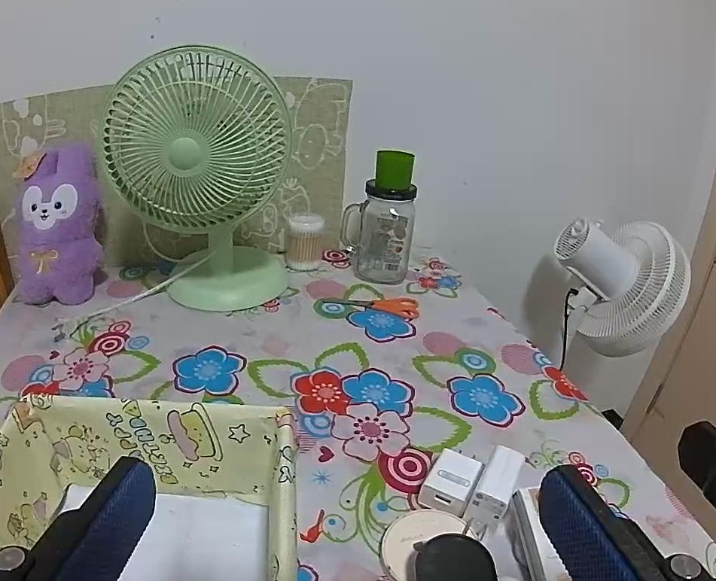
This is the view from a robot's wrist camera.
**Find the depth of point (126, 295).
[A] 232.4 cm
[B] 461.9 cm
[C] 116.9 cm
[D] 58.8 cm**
D

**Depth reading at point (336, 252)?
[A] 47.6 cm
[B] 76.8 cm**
B

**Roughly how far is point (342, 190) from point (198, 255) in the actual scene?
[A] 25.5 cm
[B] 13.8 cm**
A

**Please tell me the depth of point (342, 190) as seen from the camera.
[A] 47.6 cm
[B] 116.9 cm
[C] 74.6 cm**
C

